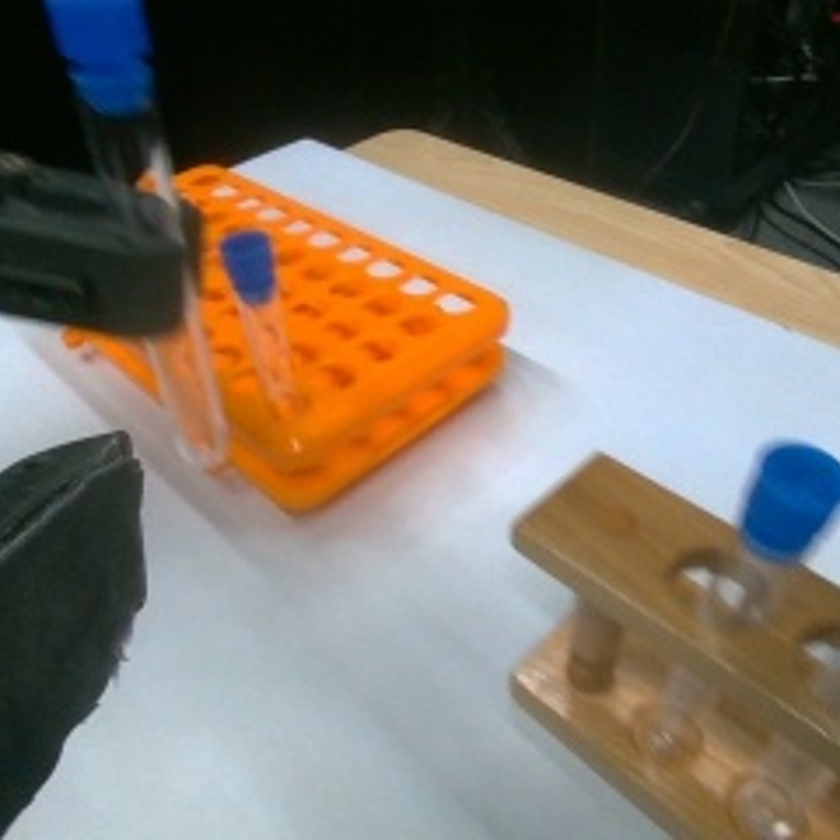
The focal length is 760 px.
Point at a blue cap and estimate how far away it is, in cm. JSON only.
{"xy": [803, 481], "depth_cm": 13.6}
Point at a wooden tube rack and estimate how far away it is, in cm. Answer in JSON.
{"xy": [610, 533], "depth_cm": 17.8}
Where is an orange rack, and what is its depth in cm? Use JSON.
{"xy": [393, 327], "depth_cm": 31.5}
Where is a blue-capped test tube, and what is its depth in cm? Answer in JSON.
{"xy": [246, 250], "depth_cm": 23.2}
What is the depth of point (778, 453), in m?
0.138
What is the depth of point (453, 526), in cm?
29.5
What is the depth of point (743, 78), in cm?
143.0
